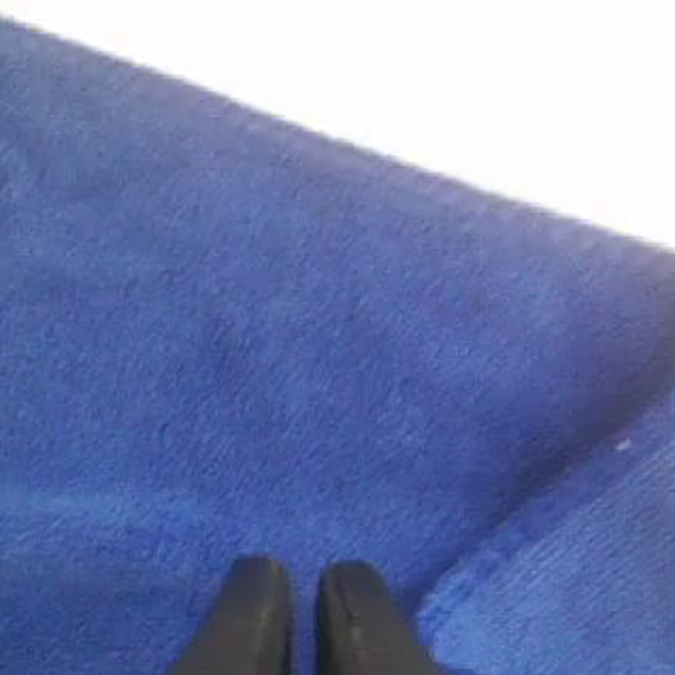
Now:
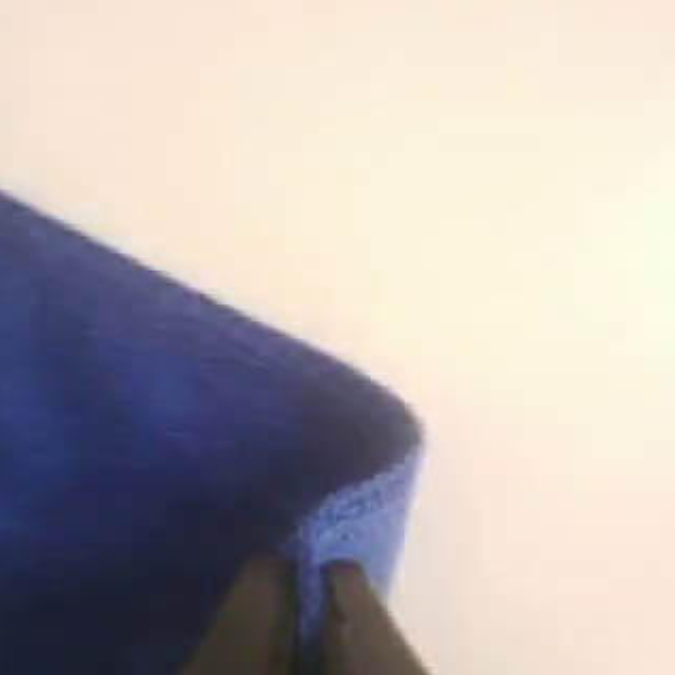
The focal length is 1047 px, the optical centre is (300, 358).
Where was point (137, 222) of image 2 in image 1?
[646, 201]
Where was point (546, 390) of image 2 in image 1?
out of view
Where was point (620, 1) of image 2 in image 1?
out of view
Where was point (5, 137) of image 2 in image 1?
[507, 140]
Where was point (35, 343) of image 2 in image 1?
[558, 331]
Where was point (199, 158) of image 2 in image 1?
out of view
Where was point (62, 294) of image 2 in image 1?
[580, 281]
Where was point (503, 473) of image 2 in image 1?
out of view
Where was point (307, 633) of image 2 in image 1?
on the gripper
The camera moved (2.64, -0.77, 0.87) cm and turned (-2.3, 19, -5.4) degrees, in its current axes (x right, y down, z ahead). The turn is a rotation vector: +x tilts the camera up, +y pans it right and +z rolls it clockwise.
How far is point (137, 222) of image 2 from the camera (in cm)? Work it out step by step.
In image 1: (646, 201)
Lens distortion: small
Corrected for the turn = (646, 201) rotated by (2.3, -19, 5.4) degrees = (303, 183)
Shift in x = 303 - 137 = 166 px
Pixels from centre = 303 - 300 = 3 px
Depth = (focal length · move right - pixels from centre · move ahead) / shift = (1047 · 2.64 - 3 · 0.87) / 166 = (2764.08 - 2.61) / 166 = 2761.47 / 166 = 16.6 cm
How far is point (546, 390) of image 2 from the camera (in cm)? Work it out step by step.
In image 1: out of view, so can't triangulate
Depth by eye ≈ 17.5 cm
